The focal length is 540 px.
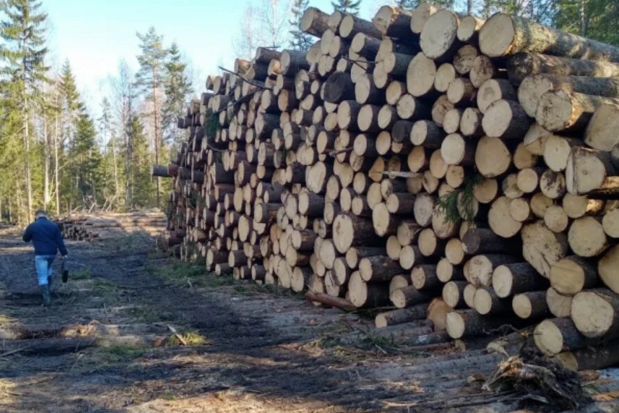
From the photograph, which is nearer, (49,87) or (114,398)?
(114,398)

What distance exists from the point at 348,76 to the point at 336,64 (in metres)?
0.46

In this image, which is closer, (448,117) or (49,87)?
(448,117)

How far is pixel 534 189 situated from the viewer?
5.81 metres

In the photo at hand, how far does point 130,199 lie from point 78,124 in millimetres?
9785

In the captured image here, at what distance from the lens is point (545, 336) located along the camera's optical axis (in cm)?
530

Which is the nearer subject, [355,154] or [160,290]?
[355,154]

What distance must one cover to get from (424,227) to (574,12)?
60.6 feet

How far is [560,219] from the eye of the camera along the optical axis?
5.58m

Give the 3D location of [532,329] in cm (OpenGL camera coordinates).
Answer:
(242, -134, -601)

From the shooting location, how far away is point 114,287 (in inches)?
423

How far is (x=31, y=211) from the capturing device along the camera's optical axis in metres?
33.8

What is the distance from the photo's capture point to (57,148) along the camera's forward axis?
4049 centimetres

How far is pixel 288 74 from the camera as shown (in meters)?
10.1

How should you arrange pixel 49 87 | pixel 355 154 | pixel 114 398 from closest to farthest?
pixel 114 398
pixel 355 154
pixel 49 87

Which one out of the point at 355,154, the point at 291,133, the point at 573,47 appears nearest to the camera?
the point at 573,47

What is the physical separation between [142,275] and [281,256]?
4631 millimetres

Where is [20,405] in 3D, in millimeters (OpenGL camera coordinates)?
(-2565, -1760, -4618)

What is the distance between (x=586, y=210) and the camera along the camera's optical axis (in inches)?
209

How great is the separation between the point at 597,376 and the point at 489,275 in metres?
1.45

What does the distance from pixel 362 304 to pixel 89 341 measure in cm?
372

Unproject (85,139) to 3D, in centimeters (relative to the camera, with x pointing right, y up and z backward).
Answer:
(-1830, 549, -4317)

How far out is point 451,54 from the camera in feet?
22.2
